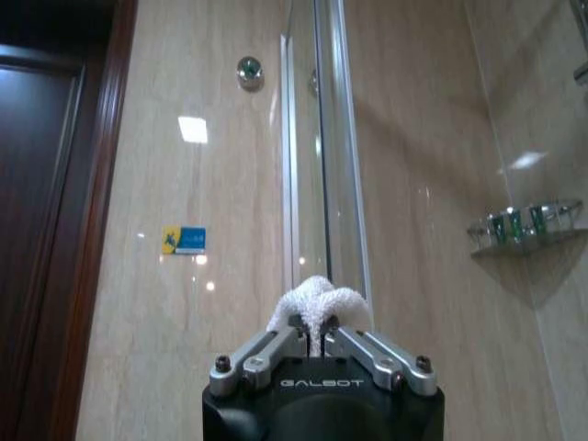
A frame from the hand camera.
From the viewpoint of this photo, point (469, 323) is 94.7 centimetres away.
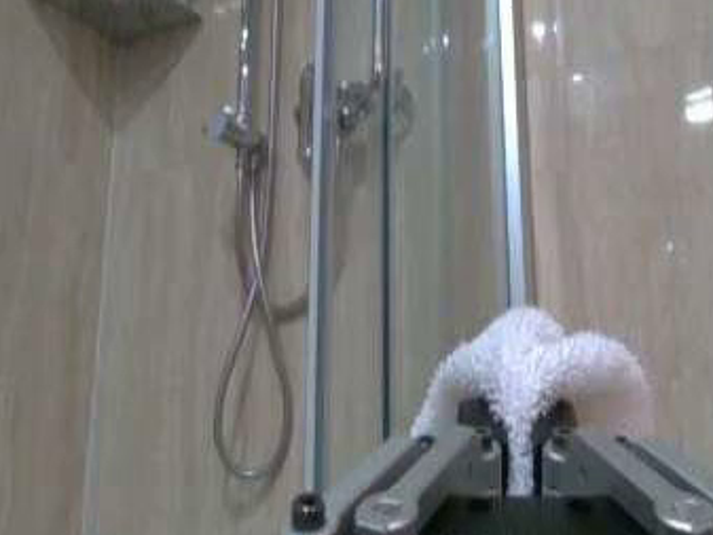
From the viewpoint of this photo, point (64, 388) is 135.0 centimetres away.
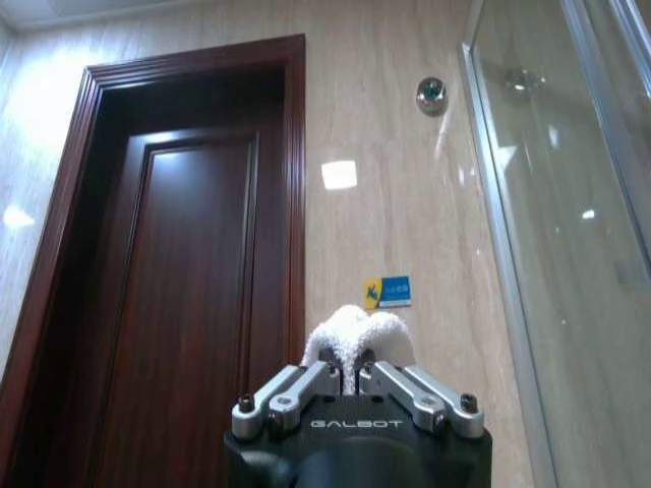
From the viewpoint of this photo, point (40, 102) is 123.4 centimetres away.
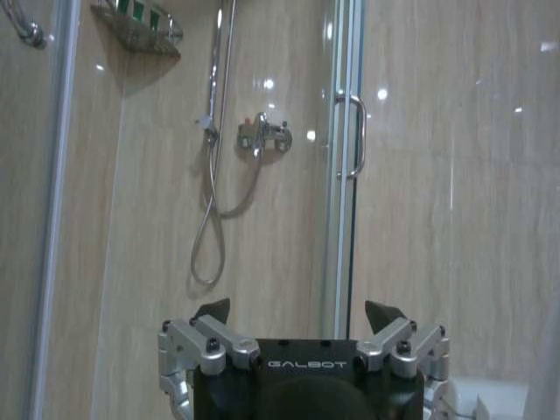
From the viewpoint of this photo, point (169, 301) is 103.2 centimetres away.
